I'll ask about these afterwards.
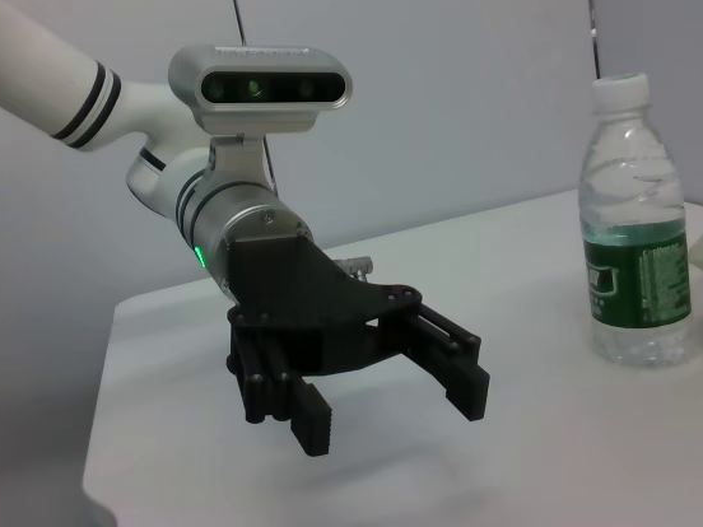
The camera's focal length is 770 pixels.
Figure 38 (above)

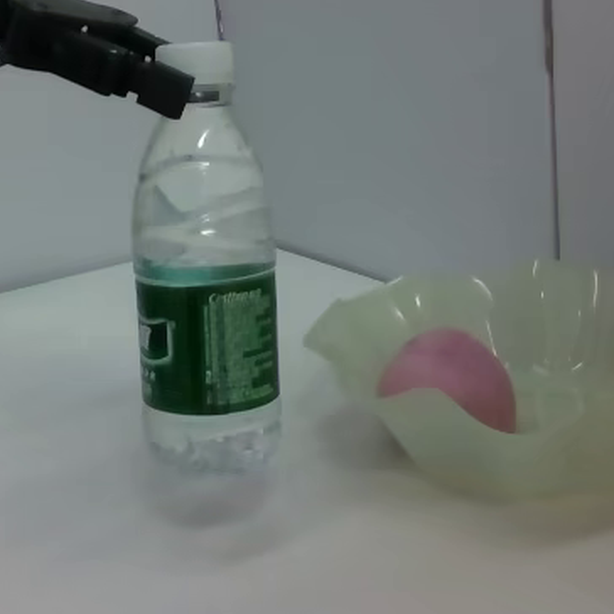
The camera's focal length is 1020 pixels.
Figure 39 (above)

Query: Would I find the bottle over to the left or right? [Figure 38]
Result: Right
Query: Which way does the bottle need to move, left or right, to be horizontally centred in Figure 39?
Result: Right
